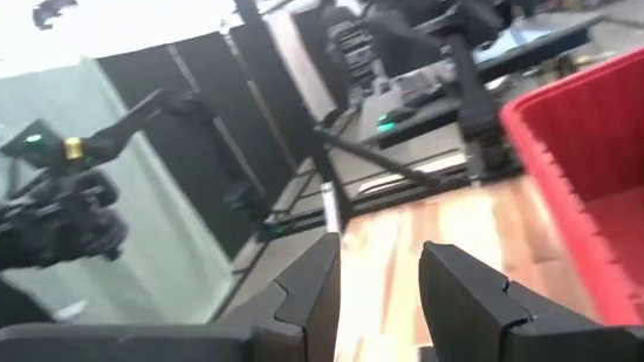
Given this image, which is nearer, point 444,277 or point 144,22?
point 444,277

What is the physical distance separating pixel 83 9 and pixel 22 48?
1.938ft

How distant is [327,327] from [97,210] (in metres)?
0.77

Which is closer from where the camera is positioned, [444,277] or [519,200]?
[444,277]

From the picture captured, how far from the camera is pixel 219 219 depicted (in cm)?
302.2

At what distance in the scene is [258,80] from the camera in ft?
13.10

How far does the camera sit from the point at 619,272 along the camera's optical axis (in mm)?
229

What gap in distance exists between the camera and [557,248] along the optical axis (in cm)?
53.1

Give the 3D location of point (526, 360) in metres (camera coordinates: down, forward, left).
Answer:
(0.025, 0.051, -0.029)

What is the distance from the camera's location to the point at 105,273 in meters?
2.10

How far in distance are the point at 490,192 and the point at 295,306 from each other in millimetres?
760

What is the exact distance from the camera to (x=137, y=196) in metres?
2.41

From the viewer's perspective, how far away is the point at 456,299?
7.5 cm

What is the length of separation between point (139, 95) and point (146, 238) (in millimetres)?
1028

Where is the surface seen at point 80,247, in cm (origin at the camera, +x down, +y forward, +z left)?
(12.2, 71.5, 44.2)

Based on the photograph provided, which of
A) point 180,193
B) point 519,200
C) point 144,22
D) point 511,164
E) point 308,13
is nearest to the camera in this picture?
point 519,200

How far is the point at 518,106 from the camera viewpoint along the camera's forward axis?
1.779 feet

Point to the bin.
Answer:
[601,169]
